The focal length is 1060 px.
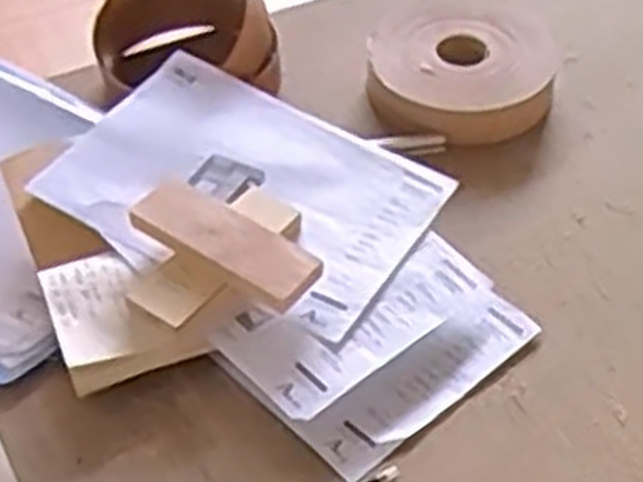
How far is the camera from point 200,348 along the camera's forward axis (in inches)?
32.42

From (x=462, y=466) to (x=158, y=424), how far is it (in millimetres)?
225

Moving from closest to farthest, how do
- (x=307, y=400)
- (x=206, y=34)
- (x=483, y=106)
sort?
(x=307, y=400) < (x=483, y=106) < (x=206, y=34)

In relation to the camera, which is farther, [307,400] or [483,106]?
[483,106]

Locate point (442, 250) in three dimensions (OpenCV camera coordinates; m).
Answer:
(0.101, 0.008, 0.881)

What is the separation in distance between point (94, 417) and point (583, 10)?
70.7 cm

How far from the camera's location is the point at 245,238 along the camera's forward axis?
2.765 feet

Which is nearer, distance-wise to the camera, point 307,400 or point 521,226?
point 307,400

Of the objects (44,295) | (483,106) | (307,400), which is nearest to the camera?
(307,400)

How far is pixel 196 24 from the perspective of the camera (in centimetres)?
113.6

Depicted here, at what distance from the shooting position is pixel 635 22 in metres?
1.159

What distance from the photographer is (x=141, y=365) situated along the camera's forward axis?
815mm

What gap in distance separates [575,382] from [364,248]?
8.04 inches

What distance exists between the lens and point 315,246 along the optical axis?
34.39 inches

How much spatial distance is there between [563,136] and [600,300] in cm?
21.1

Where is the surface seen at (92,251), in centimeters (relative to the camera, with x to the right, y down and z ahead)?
(-17.9, 0.9, 88.0)

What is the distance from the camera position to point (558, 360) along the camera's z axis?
0.827 m

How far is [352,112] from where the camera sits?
1068 mm

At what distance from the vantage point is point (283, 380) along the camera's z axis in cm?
79.3

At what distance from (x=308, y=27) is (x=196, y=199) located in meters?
0.340

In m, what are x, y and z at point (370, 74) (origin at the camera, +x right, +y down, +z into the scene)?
(0.050, -0.165, 1.059)

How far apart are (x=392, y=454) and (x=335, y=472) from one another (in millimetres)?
44

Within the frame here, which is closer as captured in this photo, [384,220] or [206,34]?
[384,220]
